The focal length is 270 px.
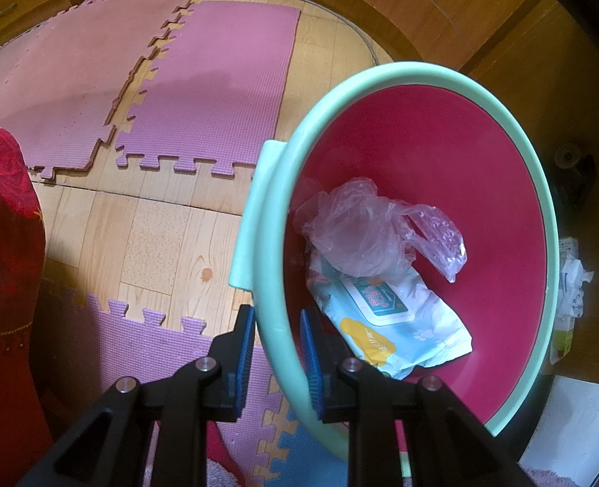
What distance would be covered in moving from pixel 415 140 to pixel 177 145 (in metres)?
0.324

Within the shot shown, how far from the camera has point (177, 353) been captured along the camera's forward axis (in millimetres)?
314

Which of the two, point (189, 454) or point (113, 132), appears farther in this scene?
point (113, 132)

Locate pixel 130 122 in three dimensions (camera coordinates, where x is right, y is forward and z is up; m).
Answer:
(-0.277, 0.340, 0.204)

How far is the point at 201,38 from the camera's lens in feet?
1.229

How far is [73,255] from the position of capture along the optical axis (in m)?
0.301

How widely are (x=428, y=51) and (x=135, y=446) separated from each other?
50.4 centimetres

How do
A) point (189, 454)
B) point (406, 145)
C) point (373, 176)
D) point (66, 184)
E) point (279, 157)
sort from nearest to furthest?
point (189, 454) → point (279, 157) → point (406, 145) → point (373, 176) → point (66, 184)

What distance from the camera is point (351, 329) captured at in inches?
8.48

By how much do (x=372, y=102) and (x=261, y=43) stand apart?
0.395m

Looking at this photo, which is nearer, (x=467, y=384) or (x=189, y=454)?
(x=189, y=454)

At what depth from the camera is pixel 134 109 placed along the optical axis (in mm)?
340

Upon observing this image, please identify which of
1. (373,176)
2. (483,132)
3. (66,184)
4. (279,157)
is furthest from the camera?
(66,184)

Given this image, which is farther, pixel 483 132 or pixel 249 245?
pixel 483 132

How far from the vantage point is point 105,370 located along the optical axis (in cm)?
28.9

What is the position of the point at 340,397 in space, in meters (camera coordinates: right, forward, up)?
(0.013, 0.070, -0.047)

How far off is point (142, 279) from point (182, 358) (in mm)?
125

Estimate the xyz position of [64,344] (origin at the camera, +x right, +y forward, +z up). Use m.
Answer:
(-0.380, 0.277, -0.167)

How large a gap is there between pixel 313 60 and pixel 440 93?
364mm

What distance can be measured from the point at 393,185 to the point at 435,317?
138mm

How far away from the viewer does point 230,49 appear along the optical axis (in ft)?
1.248

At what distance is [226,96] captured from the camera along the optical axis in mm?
367

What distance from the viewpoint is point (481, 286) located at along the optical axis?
0.223 meters
